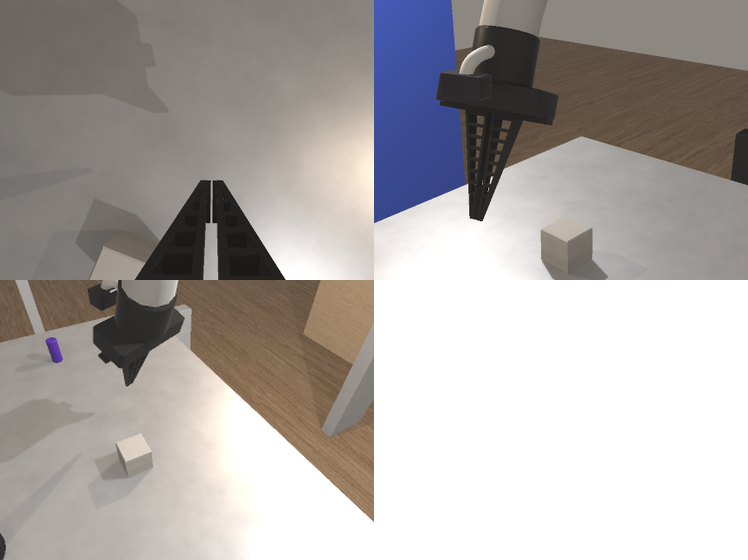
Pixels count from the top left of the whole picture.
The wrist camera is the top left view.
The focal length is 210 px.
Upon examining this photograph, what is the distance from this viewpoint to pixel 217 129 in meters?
0.231

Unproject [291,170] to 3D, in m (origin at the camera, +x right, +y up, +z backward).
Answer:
(0.114, -0.033, -0.221)

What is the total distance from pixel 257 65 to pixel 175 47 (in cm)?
9.5

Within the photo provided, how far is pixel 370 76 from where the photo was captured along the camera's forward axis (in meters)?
0.224

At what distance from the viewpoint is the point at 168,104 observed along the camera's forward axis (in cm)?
23.8

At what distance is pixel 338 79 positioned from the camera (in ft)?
0.744

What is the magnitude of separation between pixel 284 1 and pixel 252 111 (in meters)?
0.139

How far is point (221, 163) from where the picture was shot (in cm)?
22.7

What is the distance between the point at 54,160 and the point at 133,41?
0.154 m

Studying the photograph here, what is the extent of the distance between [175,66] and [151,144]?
0.297 feet

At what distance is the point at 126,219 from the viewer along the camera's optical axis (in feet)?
0.752

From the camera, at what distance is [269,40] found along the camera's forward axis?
0.778 ft

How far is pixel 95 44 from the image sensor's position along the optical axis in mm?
251

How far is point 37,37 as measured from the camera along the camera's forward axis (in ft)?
0.841

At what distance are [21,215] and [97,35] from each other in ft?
0.679

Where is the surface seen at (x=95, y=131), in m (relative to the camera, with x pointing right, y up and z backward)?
(-0.097, 0.009, -0.241)

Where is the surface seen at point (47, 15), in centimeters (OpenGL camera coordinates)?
(-15.4, 14.0, -25.8)
